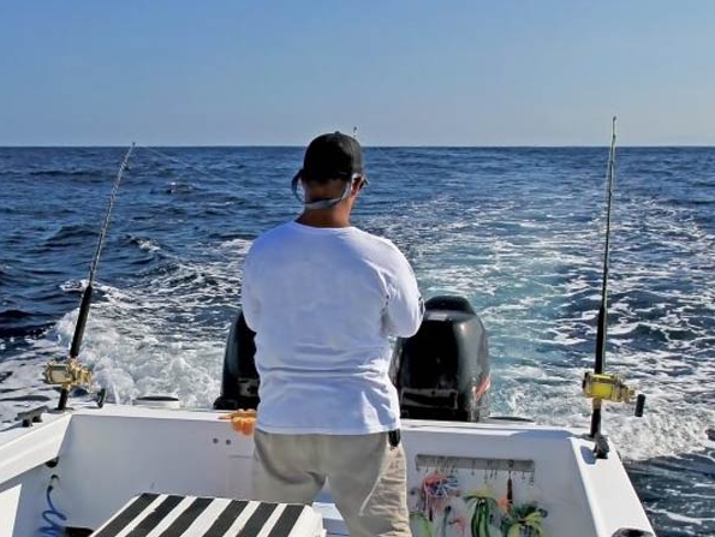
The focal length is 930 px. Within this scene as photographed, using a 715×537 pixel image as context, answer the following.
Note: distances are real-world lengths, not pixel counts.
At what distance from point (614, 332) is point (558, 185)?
9.32 metres

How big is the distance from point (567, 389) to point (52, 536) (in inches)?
157

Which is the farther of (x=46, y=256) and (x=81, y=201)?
(x=81, y=201)

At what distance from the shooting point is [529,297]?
8290 millimetres

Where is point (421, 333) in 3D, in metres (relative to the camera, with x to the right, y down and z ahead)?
(0.23, 0.23, 3.32)

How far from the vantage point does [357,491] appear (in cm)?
205

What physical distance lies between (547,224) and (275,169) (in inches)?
589

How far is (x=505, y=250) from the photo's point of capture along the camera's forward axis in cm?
1003

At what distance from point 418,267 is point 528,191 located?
7.17 m

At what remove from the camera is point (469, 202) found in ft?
46.6

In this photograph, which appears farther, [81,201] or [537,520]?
[81,201]

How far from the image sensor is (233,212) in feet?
48.0

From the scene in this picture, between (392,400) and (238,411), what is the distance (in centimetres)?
86

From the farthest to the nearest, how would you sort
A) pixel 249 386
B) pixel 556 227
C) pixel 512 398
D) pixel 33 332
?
1. pixel 556 227
2. pixel 33 332
3. pixel 512 398
4. pixel 249 386

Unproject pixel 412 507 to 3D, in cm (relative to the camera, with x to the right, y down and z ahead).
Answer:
(16, 70, 268)

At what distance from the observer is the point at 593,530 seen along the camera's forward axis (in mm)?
2190

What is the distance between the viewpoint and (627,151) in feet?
185

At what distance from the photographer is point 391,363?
3.43 metres

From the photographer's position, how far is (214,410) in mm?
2993

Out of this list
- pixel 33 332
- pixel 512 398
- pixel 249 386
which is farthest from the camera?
pixel 33 332

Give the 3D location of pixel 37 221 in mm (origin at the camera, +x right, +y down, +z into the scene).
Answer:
(-5465, -799, 15773)

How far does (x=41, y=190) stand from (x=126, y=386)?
1760 centimetres
